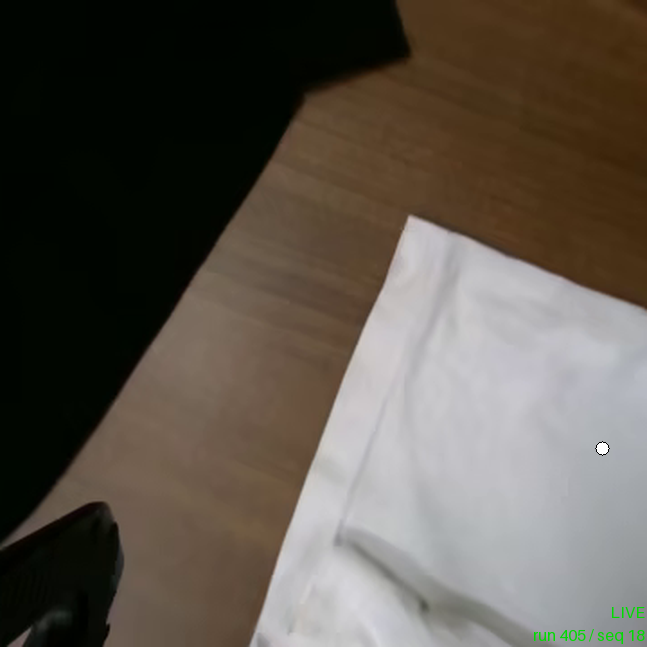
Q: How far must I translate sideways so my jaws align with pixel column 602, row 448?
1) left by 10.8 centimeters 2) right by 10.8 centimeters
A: 2
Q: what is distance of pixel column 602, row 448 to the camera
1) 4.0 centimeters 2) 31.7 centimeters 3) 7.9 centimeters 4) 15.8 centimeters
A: 2
